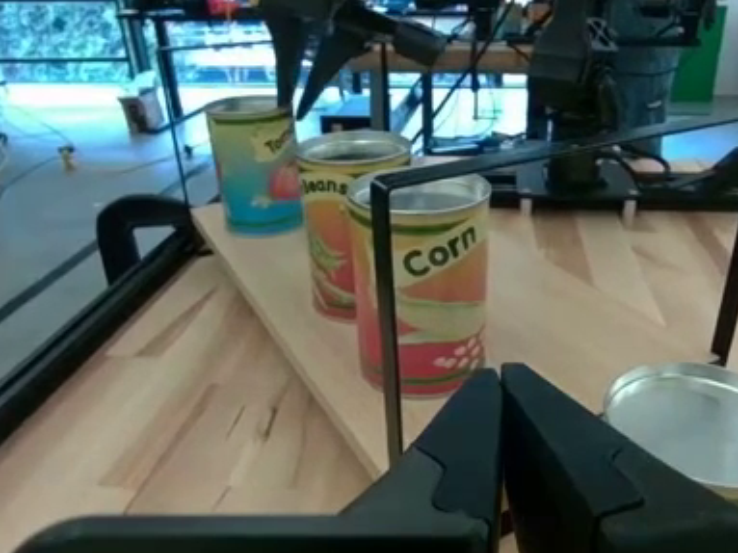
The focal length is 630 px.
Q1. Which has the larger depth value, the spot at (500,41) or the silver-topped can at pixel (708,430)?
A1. spot at (500,41)

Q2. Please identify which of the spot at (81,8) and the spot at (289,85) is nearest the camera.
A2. spot at (289,85)

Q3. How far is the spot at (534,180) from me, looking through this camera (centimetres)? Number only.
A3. 67

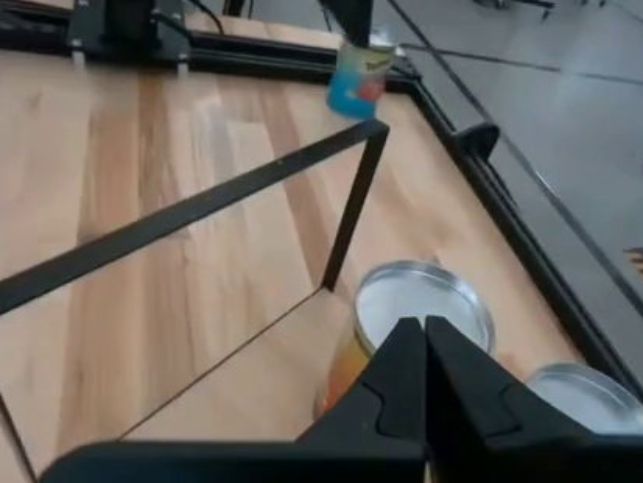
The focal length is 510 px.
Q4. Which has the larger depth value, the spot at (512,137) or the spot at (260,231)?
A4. spot at (512,137)

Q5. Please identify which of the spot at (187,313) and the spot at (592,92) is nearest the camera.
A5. spot at (187,313)

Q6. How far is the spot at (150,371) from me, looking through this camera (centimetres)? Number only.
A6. 33

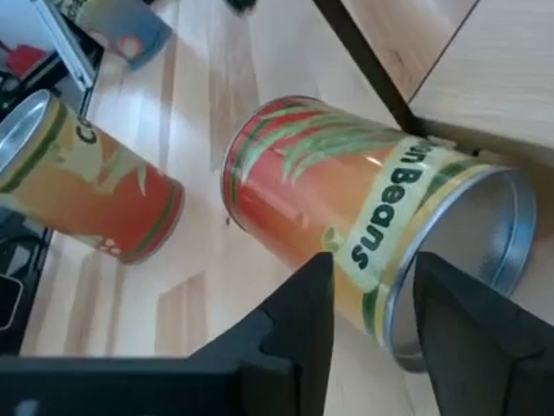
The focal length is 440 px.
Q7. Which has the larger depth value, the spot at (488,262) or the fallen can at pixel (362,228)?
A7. spot at (488,262)

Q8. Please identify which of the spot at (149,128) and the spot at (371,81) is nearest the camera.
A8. spot at (371,81)

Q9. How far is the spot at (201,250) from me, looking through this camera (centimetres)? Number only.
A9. 28

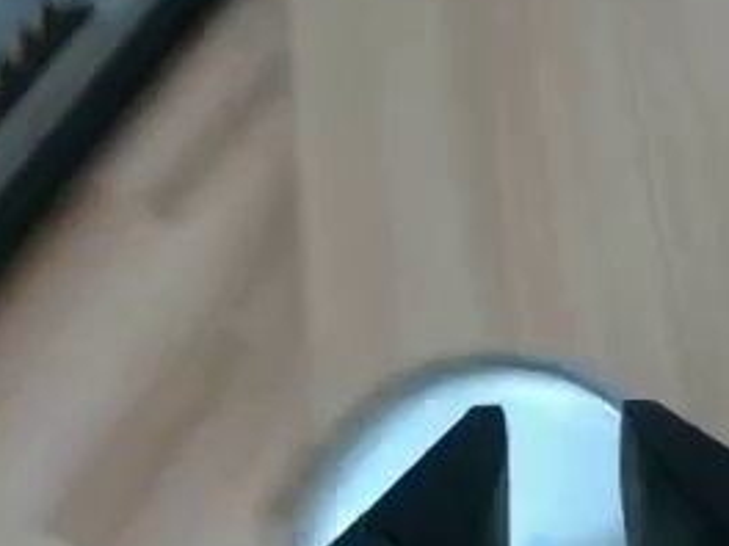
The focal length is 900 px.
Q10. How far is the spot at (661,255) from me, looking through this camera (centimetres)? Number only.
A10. 26

